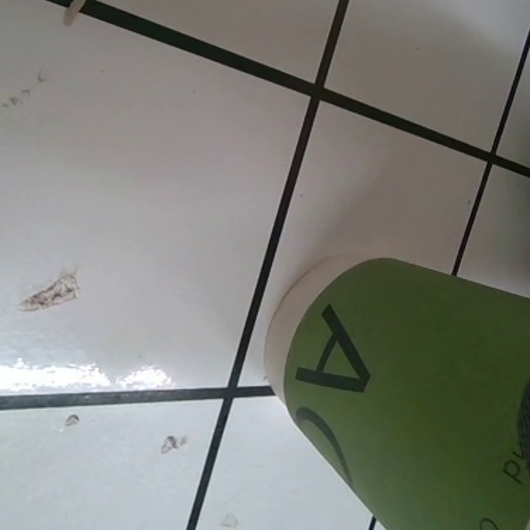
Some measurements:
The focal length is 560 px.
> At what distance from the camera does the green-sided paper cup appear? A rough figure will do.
about 140 millimeters
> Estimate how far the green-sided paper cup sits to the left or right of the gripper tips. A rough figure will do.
right 38 millimeters
